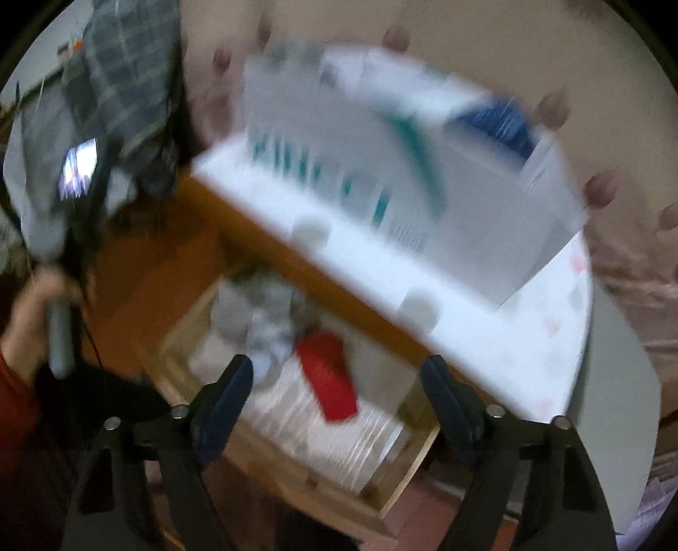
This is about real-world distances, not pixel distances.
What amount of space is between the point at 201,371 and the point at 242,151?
0.315 meters

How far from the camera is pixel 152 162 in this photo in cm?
65.5

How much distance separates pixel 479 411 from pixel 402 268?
144 millimetres

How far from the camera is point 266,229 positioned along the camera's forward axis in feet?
0.682

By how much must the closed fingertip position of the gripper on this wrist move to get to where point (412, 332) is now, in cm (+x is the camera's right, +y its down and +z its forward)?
(5.1, -0.5, 4.9)

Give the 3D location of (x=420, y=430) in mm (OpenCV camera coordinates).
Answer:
(116, 200, 314)

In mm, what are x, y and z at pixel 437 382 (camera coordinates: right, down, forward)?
(39, 37, 93)

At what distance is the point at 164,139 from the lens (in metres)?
0.651

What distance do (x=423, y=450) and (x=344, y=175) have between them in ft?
1.049

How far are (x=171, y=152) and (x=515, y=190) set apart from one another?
104.7 centimetres

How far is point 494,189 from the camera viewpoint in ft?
0.403

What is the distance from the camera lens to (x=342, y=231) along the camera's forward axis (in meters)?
0.215

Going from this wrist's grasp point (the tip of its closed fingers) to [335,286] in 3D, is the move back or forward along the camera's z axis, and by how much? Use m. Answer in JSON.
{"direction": "forward", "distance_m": 0.064}

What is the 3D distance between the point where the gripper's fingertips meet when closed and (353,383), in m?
0.262

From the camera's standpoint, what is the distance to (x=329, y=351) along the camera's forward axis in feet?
1.125

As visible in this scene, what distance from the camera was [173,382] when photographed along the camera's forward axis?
0.254 metres

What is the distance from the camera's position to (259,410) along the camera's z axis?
334mm

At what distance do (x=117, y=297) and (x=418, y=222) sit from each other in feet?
2.950

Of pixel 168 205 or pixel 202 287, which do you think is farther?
pixel 168 205

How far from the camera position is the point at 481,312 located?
19.3 cm

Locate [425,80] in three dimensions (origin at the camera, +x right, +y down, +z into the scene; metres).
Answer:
(0.117, -0.278, 0.254)

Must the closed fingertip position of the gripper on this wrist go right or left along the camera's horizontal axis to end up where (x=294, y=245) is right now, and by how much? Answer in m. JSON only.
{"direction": "left", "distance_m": 0.035}

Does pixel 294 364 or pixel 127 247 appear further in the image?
pixel 127 247

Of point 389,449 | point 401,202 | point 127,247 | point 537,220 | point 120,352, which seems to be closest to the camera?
point 537,220

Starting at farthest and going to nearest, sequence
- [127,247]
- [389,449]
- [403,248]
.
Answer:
[127,247] > [389,449] > [403,248]

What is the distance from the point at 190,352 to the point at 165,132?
2.639ft

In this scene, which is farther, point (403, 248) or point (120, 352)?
point (120, 352)
